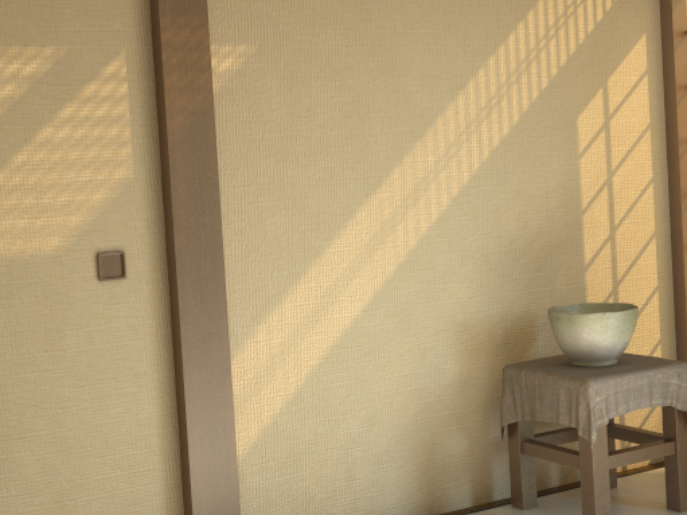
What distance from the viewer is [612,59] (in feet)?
17.6

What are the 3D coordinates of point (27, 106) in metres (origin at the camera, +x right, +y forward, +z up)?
(-1.07, 4.04, 0.51)

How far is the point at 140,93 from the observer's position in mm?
4247

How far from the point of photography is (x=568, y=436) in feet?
16.5

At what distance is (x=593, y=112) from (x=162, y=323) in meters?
2.22

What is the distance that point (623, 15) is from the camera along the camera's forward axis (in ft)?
17.6

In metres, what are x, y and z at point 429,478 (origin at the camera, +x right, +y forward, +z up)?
(0.35, 4.92, -0.90)

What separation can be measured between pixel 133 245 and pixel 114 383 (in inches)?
19.5

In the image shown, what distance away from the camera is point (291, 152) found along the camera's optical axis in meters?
4.55

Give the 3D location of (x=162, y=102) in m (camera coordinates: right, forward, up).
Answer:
(-0.65, 4.23, 0.55)

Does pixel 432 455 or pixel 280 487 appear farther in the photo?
pixel 432 455

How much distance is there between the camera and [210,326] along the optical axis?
14.2ft

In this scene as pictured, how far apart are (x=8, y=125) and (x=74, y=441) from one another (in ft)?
3.65

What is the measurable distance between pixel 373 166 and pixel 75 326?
52.9 inches

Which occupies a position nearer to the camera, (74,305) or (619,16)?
(74,305)

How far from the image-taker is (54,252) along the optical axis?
411 cm

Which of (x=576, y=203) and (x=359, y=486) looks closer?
(x=359, y=486)

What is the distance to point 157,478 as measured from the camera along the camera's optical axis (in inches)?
170

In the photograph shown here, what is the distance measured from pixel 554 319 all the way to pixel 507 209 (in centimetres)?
59

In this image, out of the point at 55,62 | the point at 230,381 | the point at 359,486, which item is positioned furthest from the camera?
the point at 359,486

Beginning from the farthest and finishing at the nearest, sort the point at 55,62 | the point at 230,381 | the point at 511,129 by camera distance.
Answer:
1. the point at 511,129
2. the point at 230,381
3. the point at 55,62

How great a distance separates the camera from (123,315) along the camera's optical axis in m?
4.24

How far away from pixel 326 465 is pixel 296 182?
3.65ft
